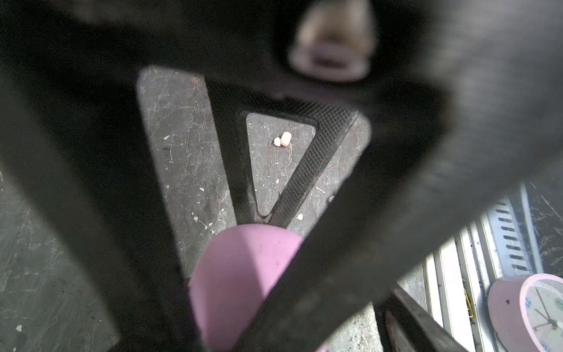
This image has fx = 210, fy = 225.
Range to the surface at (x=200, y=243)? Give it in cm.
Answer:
26.0 cm.
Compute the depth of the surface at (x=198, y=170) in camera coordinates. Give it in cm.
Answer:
30.2 cm.
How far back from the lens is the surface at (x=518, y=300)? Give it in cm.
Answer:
20.5 cm.
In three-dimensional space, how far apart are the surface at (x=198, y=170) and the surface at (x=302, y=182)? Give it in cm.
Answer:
23.8 cm.
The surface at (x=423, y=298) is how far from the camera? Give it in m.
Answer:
0.236 m.
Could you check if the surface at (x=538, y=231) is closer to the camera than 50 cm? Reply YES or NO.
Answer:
YES.
